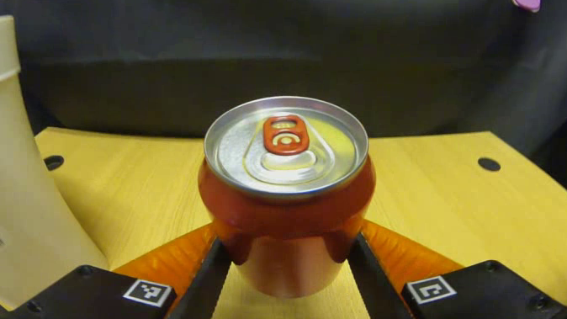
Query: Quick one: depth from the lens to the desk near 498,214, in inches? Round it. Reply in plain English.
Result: That's 12 in.
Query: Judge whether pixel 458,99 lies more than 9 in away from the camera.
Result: Yes
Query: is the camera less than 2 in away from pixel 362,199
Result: No
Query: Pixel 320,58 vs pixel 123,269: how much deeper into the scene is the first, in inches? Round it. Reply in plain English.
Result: I'd say 11 in.
